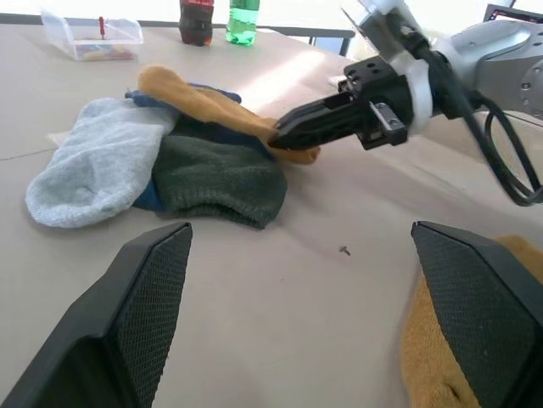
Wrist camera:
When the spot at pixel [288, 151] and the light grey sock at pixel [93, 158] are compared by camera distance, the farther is the spot at pixel [288, 151].
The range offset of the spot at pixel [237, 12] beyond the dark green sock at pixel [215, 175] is 426 mm.
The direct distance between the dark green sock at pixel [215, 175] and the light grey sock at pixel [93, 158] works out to 80 mm.
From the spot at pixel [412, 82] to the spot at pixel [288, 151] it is 106 mm.
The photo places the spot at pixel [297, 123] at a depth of 256 mm.
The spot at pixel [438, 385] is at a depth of 143 mm.
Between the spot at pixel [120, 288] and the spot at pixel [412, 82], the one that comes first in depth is the spot at pixel [120, 288].
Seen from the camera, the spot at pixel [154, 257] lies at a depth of 75 mm.
